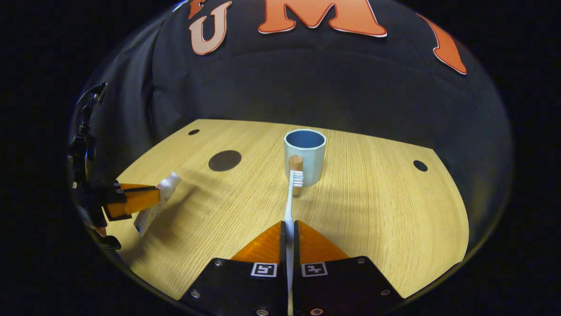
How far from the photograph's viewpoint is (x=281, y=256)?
82mm

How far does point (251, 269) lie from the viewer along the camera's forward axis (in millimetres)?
62

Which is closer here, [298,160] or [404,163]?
[298,160]

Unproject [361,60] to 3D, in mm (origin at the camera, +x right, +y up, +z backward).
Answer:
(214, 297, -274)

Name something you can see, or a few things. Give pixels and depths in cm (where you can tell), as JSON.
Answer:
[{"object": "cup", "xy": [305, 156], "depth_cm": 26.1}, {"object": "toothbrush", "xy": [289, 212]}]

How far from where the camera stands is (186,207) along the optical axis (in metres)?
0.264

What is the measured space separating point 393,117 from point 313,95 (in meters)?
0.276

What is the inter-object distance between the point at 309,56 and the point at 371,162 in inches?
14.96

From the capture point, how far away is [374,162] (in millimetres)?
346

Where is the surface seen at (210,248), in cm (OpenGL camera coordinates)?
(-12.0, -17.1, -18.8)

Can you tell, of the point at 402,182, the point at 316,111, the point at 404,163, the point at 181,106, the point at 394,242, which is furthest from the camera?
the point at 181,106

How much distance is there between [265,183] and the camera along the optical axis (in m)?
0.318

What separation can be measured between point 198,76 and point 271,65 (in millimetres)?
388

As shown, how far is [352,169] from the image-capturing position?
1.096 ft

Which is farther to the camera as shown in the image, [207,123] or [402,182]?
[207,123]

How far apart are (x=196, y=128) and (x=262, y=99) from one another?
37.0cm

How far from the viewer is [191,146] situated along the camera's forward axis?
0.494 metres

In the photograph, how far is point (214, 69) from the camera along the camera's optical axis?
1.544 ft
